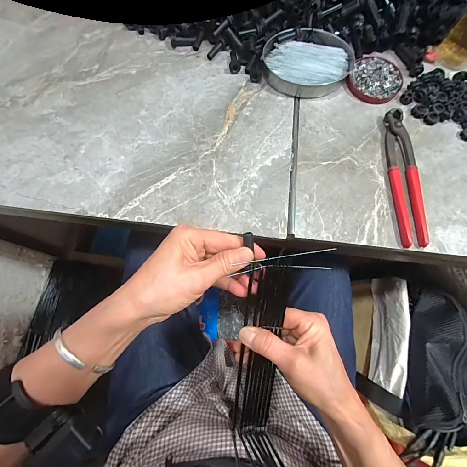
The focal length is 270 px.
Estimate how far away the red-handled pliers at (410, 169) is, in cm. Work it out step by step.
Opposite edges: (393, 109), (418, 246)
Actual size across the view: about 19.2 cm
Apparent size = sqrt((418 - 393)^2 + (246 - 109)^2) = 139 px
Depth = focal length * actual size / apparent size = 270 * 19.2 / 139 = 37.3 cm
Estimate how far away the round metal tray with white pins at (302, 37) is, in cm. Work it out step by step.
Opposite edges: (262, 62), (354, 62)
Actual size across the view: about 14.4 cm
Apparent size = 354 - 262 = 92 px
Depth = focal length * actual size / apparent size = 270 * 14.4 / 92 = 42.3 cm
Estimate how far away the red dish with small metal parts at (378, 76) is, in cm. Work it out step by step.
Opposite edges: (346, 80), (403, 80)
Actual size across the view: about 8.9 cm
Apparent size = 403 - 346 = 57 px
Depth = focal length * actual size / apparent size = 270 * 8.9 / 57 = 42.2 cm
